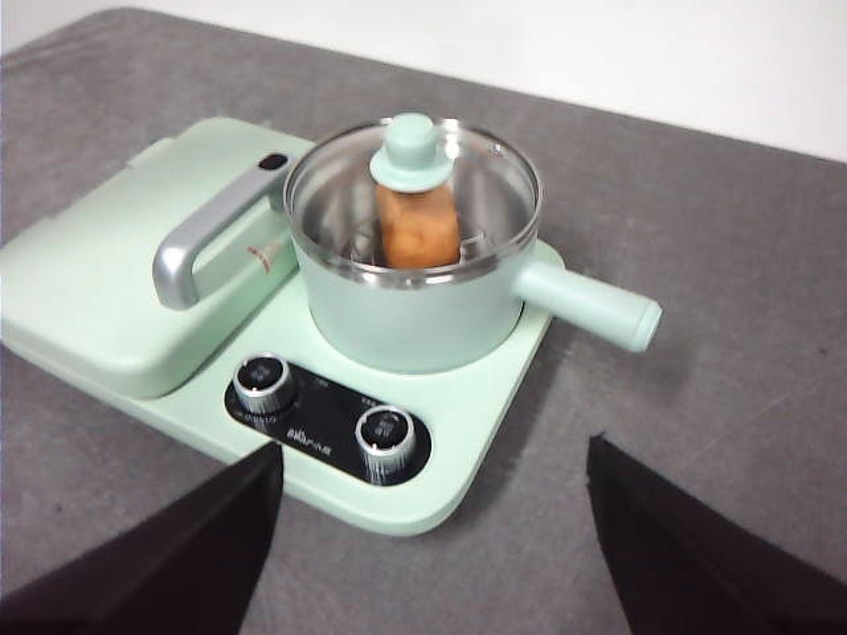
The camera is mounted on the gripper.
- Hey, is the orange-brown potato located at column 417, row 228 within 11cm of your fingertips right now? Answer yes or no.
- no
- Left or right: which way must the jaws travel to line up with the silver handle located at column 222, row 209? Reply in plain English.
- Measured against the claw, the silver handle located at column 222, row 209 lies left.
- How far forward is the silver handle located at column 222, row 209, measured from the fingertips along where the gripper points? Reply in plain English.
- Ignoring sideways offset, the silver handle located at column 222, row 209 is ahead of the fingertips along the approach axis by 0.277m.
